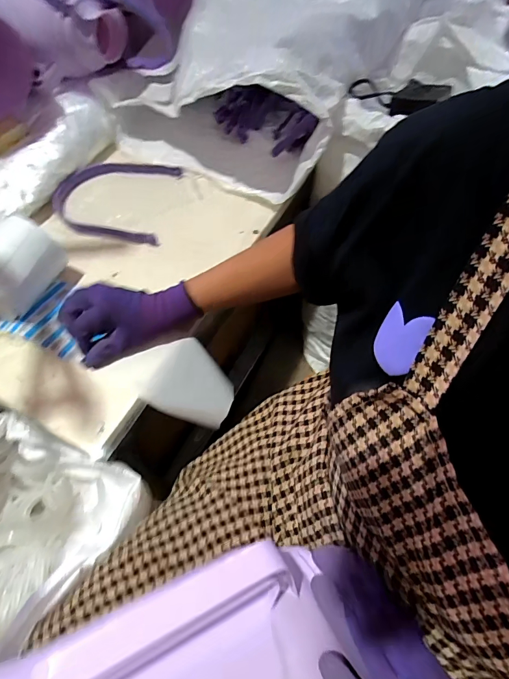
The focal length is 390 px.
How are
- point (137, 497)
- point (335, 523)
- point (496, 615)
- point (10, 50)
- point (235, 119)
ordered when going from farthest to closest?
1. point (235, 119)
2. point (10, 50)
3. point (137, 497)
4. point (335, 523)
5. point (496, 615)

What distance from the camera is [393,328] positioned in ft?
0.84

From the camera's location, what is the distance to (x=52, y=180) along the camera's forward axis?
0.67m

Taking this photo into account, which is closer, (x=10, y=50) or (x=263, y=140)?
(x=10, y=50)

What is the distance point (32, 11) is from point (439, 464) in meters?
0.90

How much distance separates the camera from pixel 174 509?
1.469ft

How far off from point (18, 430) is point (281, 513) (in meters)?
0.35

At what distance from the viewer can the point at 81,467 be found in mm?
495

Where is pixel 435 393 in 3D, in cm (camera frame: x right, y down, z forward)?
(11.1, 3.3, 23.9)

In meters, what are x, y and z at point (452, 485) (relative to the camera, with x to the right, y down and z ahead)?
(0.118, 0.086, 0.231)

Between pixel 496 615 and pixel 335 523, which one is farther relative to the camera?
pixel 335 523

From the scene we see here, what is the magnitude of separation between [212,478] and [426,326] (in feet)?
1.09

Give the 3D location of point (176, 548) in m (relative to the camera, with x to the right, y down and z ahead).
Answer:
(-0.082, 0.221, 0.411)

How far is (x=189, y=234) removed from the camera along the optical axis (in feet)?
2.23

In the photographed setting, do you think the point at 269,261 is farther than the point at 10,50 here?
No

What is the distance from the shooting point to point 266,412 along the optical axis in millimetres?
520

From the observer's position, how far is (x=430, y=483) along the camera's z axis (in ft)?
0.82

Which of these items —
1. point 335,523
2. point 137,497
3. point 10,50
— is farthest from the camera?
point 10,50

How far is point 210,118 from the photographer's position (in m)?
0.85

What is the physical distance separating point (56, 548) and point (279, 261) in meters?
0.46

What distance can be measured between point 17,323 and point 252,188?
1.501ft

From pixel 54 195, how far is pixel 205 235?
266 mm

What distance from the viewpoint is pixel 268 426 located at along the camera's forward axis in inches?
19.99
